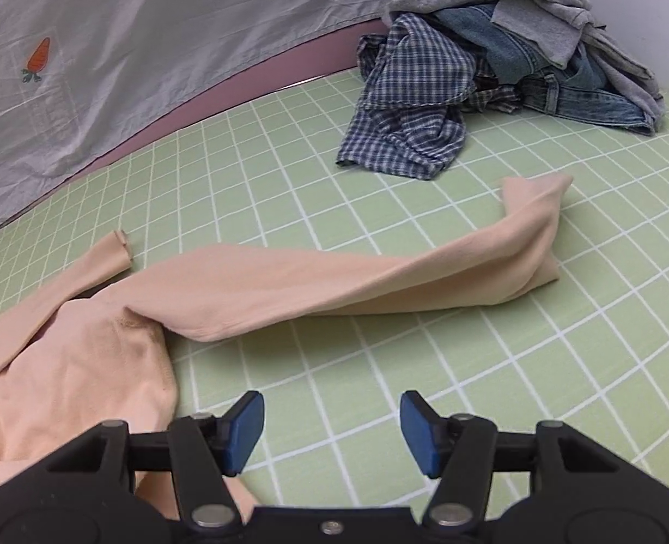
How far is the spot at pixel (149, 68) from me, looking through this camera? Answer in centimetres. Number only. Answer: 48.8
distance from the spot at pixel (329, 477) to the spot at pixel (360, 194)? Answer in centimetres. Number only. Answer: 23.3
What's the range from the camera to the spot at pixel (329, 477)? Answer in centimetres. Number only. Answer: 19.4
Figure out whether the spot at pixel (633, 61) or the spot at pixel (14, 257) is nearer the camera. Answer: spot at pixel (633, 61)
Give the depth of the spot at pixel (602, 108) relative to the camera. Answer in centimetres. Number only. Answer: 35.5
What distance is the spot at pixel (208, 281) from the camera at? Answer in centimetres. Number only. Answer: 28.5
